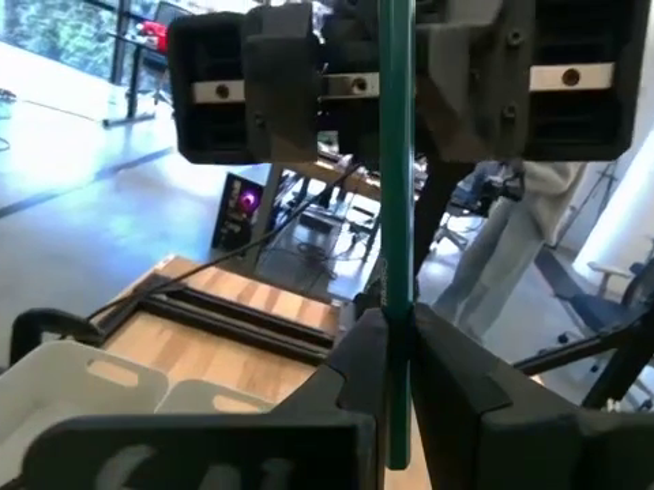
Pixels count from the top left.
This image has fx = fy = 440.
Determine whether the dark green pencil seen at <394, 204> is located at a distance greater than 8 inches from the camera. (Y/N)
N
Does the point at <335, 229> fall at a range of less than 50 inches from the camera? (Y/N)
N
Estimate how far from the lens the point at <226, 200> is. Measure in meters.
approximately 2.615 meters
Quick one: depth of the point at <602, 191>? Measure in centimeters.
approximately 403.8 centimeters
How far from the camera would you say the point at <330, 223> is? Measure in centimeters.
approximately 304.5 centimeters
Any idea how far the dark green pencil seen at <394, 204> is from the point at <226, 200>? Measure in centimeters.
approximately 260.4 centimeters
